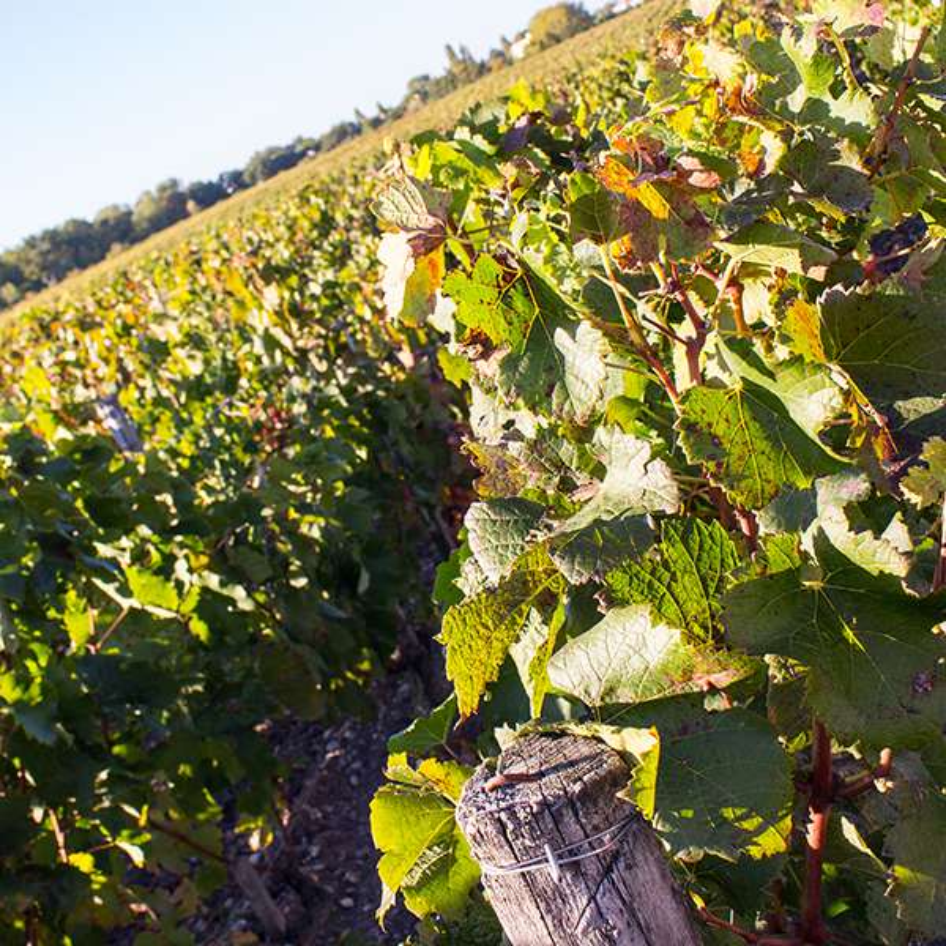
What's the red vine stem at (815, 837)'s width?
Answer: 1.3 cm
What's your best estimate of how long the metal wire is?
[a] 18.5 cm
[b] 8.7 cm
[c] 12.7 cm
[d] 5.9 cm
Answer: b
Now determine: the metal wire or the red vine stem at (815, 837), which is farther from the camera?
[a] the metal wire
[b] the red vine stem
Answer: b
